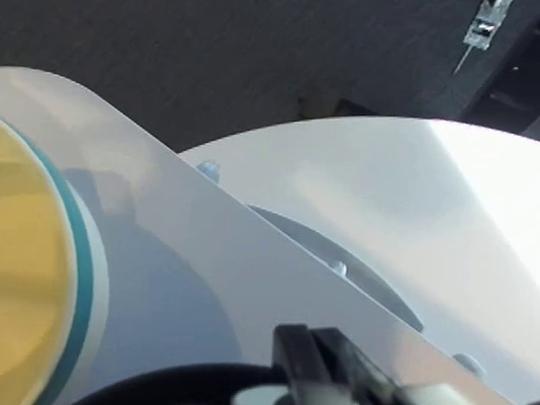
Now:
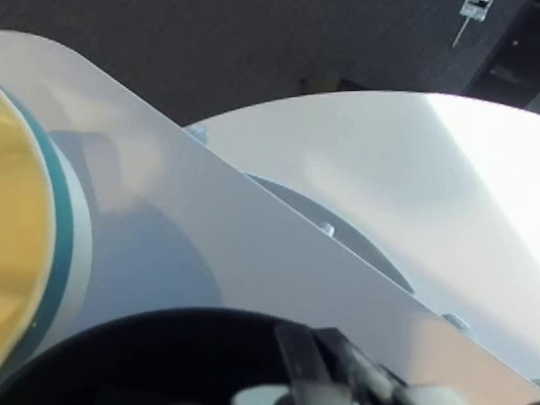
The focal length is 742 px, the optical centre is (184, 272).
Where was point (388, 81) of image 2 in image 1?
[387, 101]
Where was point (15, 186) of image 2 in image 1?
[31, 228]
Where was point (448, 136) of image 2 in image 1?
[449, 160]
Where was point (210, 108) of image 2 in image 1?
[210, 128]
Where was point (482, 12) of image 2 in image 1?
[486, 41]
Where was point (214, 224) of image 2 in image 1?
[229, 265]
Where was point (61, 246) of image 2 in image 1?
[82, 296]
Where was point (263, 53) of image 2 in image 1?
[263, 72]
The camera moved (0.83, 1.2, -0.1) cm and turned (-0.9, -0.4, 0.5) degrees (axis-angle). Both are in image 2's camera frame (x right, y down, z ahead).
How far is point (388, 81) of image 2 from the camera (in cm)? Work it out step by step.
Match in image 1: (387, 101)
Lens distortion: small
Corrected for the turn = (387, 101) rotated by (0.9, 0.4, -0.5) degrees = (392, 87)
Disparity in y = 87 - 81 = 6 px, too small to triangulate
Depth ≈ 149.9 cm
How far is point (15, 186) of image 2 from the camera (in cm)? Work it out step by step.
Match in image 1: (31, 228)
Lens distortion: small
Corrected for the turn = (31, 228) rotated by (0.9, 0.4, -0.5) degrees = (36, 218)
Disparity in y = 218 - 186 = 32 px
Pixels from centre = 218 - 272 = -54 px
Depth = (focal length * move down - pixels from centre * move ahead) / disparity = (742 * 1.2 - (-54) * (-0.1)) / 32 = (890.4 - 5.4) / 32 = 885 / 32 = 27.7 cm
